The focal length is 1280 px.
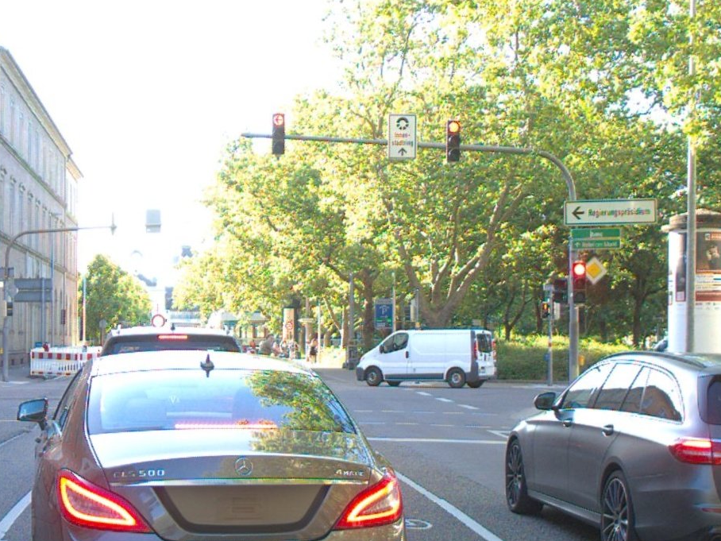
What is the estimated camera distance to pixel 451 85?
52.0 metres

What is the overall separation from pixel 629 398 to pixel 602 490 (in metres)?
0.69

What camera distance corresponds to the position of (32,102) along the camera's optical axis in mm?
66091

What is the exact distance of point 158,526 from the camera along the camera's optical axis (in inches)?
221

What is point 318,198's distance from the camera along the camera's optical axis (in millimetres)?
65994

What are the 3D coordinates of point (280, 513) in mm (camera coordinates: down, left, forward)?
(1043, 357, 5729)

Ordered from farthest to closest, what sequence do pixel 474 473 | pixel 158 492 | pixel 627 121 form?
pixel 627 121, pixel 474 473, pixel 158 492

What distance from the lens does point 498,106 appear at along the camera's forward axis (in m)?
56.9

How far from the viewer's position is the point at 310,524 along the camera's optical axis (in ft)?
18.9

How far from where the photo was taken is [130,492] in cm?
557

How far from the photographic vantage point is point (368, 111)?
169 ft

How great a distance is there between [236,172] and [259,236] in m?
4.58

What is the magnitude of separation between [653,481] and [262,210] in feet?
207

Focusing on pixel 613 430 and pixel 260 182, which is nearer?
pixel 613 430

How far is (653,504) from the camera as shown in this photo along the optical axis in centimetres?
871

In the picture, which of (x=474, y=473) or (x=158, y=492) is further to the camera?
(x=474, y=473)

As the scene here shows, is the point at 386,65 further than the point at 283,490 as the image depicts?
Yes

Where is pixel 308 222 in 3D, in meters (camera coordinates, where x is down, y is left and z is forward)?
(-2.36, 2.73, 67.22)

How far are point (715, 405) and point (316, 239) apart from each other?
59742mm

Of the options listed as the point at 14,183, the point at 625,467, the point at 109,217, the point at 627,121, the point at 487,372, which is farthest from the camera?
the point at 14,183

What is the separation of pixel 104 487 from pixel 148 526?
257mm

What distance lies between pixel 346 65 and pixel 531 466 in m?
37.7

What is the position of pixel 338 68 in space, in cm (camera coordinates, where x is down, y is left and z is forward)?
(-706, 85, 4780)
